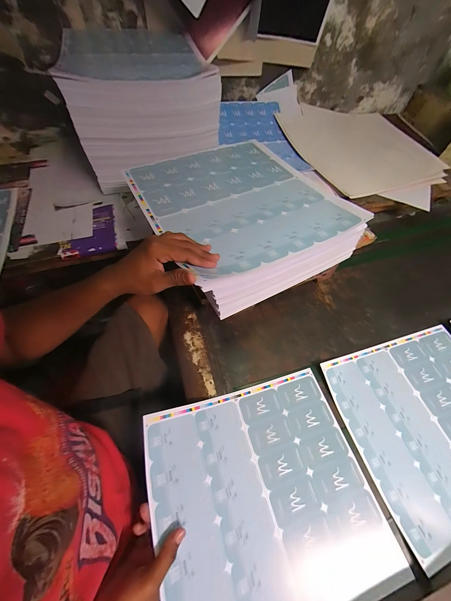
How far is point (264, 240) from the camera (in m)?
0.446
